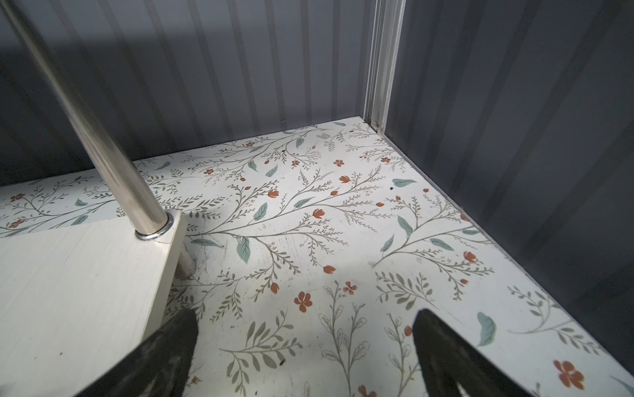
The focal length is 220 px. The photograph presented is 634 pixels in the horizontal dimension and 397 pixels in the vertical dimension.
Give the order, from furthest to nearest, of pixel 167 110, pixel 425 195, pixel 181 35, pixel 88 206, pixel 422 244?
pixel 167 110
pixel 181 35
pixel 88 206
pixel 425 195
pixel 422 244

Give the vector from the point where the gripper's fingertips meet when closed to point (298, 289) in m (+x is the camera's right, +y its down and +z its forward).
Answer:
(-0.006, 0.037, 0.122)

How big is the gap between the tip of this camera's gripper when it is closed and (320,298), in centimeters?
12.2

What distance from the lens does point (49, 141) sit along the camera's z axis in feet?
1.275

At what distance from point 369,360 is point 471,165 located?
26.7 cm

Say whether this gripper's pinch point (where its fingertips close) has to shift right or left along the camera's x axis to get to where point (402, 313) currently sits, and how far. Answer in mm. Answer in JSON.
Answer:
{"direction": "right", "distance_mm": 85}

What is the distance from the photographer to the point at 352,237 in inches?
10.01

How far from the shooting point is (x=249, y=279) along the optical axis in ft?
0.744

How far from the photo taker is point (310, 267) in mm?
231

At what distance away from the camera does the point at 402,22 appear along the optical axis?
376 millimetres

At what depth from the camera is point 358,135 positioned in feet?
1.365

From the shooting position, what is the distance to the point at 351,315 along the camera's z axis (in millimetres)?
196

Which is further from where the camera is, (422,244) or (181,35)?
(181,35)

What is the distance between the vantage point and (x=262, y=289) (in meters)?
0.218

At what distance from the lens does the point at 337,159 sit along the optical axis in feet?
1.198

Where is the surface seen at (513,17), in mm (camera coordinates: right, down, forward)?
(206, -162, 219)

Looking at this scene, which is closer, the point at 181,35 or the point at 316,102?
the point at 181,35

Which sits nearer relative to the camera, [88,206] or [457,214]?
[457,214]

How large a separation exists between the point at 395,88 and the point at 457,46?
0.149m

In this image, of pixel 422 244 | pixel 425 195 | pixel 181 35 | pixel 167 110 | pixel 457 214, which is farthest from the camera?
pixel 167 110

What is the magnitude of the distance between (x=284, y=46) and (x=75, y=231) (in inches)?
14.61

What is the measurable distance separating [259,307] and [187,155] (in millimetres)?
311

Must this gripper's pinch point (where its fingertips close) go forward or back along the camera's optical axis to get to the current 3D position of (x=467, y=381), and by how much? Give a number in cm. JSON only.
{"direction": "back", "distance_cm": 3.0}

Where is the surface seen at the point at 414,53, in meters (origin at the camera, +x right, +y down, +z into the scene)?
(0.178, -0.213, 0.361)

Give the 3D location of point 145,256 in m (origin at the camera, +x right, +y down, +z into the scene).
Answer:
(-0.125, 0.047, 0.175)

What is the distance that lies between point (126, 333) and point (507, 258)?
1.062 feet

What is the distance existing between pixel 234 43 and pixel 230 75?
0.156 ft
